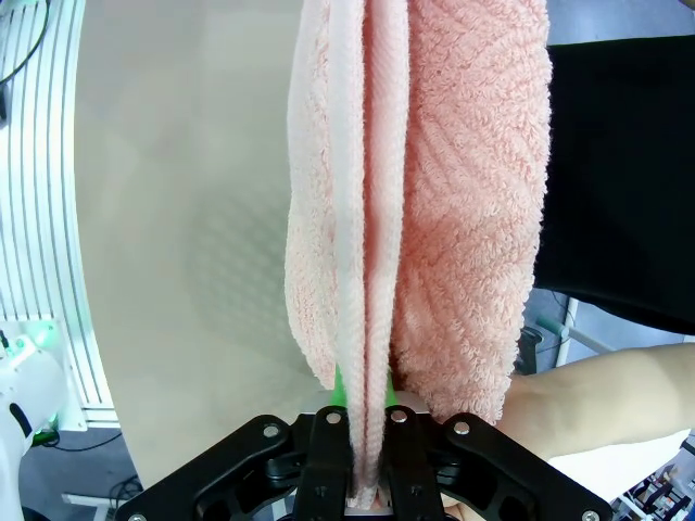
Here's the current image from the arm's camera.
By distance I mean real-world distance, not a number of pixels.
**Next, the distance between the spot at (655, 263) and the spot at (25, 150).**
approx. 36.7 inches

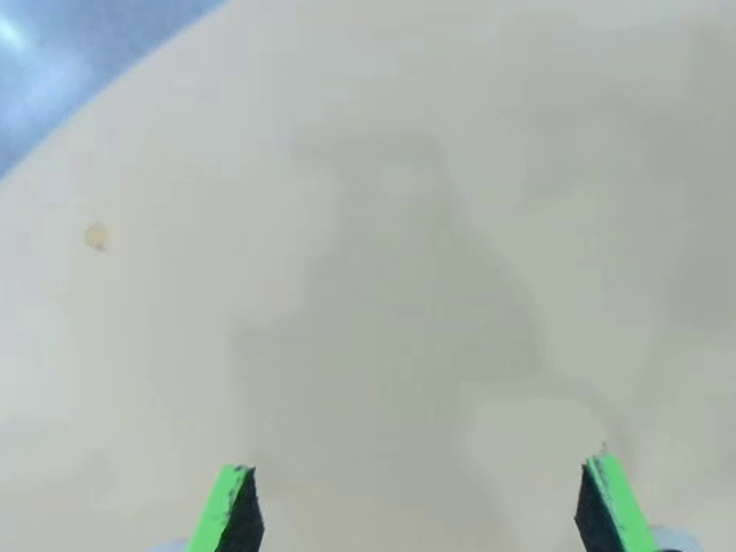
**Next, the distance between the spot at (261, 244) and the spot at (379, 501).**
approx. 6.1 inches

